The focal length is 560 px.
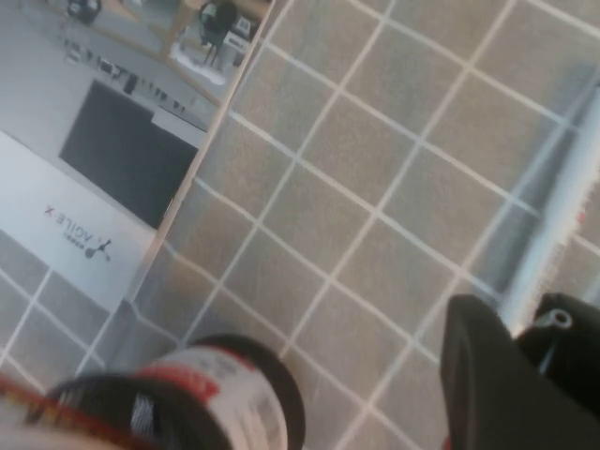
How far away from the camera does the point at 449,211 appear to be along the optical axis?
0.857 feet

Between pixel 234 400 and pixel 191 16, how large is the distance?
201 mm

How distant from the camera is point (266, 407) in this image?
0.805ft

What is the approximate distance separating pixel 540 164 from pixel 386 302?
92 mm

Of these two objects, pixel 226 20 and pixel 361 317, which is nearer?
pixel 361 317

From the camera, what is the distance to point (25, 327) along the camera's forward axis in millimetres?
337

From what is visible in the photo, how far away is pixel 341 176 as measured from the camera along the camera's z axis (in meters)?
0.278

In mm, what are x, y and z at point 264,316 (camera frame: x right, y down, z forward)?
(-14, 43, 288)

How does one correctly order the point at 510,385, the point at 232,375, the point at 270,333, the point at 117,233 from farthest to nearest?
the point at 117,233, the point at 270,333, the point at 232,375, the point at 510,385

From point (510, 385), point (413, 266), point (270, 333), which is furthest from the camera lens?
point (270, 333)

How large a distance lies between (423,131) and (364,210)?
4.6 cm

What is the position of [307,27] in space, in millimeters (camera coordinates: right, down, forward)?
(8, -103, 287)

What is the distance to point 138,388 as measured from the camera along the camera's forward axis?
200 millimetres

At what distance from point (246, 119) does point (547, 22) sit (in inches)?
5.80

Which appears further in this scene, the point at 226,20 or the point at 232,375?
the point at 226,20

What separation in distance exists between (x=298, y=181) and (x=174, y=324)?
0.337 ft

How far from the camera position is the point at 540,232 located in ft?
0.788

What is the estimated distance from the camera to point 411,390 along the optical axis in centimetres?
26.5

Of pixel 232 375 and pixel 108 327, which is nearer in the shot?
pixel 232 375

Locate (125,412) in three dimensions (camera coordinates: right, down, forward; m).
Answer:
(-0.059, 0.064, 0.202)

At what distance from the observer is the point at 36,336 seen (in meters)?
0.335

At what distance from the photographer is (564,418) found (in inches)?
2.64

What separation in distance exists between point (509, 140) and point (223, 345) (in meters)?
0.164
